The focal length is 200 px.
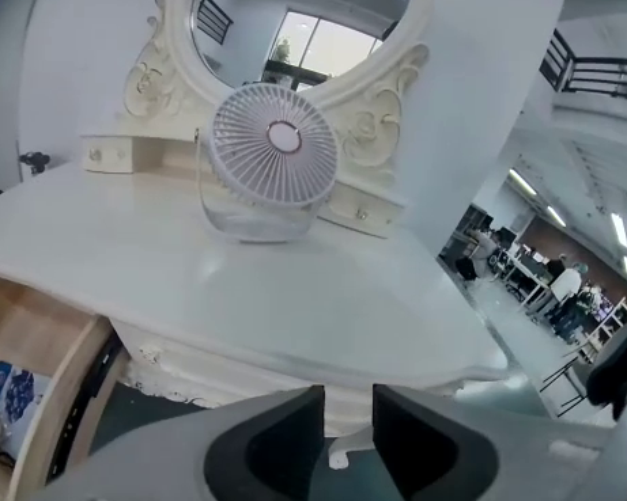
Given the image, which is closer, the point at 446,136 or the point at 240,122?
the point at 240,122

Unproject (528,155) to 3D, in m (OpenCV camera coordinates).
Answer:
(3.726, -1.987, 2.435)

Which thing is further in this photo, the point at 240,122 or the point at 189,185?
the point at 189,185

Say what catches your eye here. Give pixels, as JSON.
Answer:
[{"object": "open drawer", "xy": [17, 375]}]

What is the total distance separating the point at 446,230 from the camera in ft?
1.871

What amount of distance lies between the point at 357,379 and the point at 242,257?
17.6cm

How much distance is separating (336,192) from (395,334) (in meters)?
0.263

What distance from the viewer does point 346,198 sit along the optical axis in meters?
0.366

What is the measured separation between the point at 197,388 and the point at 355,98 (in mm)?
557

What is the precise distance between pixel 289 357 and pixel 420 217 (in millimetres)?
545

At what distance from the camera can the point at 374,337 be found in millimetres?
181

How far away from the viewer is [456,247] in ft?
10.414

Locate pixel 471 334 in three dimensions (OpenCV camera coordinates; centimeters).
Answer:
(21.6, 11.2, 21.5)

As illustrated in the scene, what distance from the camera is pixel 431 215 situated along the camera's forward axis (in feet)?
1.777

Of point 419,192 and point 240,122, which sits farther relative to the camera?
point 419,192

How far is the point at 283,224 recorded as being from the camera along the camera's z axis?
276 millimetres

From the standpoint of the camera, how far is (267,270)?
8.95 inches

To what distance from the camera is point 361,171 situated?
444 millimetres
